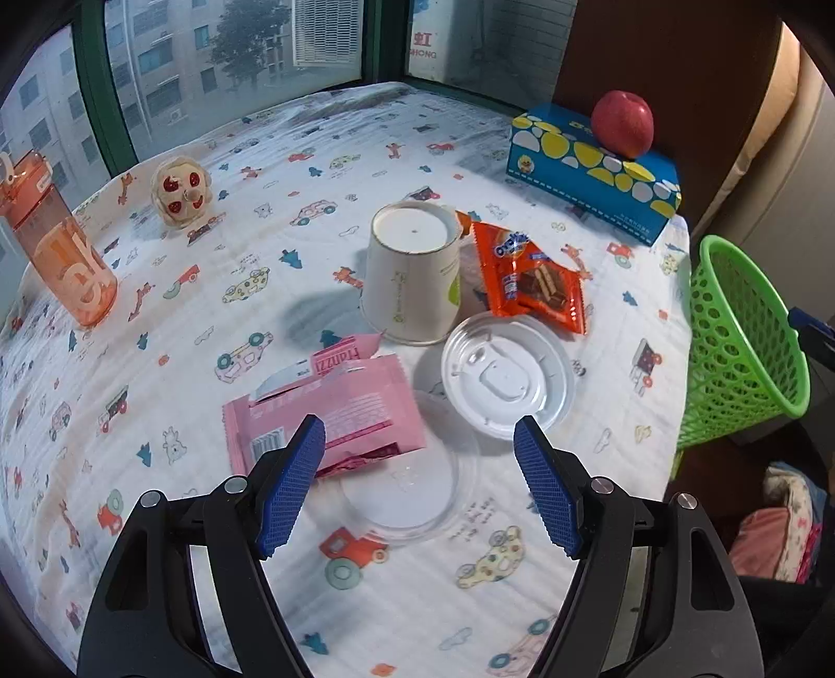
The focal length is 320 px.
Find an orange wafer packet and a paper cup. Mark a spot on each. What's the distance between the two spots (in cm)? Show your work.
Orange wafer packet: at (523, 281), depth ≈ 23.2 cm
Paper cup: at (410, 300), depth ≈ 19.8 cm
Gap in the image plane ≈ 8.6 cm
Depth gap = 23.2 - 19.8 = 3.4 cm
Straight-line distance = √(gap in the image plane² + depth gap²) = √(8.6² + 3.4²) = 9.2 cm
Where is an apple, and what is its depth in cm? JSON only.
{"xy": [621, 116], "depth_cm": 23.7}
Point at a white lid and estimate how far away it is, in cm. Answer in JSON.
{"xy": [505, 370], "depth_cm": 21.9}
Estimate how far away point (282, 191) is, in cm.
33.6
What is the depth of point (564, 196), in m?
0.355
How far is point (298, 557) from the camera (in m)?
0.150
